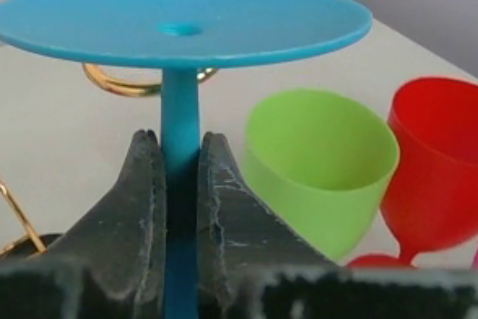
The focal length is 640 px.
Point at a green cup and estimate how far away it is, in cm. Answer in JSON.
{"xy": [322, 157], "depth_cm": 38.1}
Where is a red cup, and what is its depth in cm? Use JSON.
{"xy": [470, 144], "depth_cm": 39.2}
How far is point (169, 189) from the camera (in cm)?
12.6
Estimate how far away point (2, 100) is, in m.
0.621
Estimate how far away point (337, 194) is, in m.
0.310
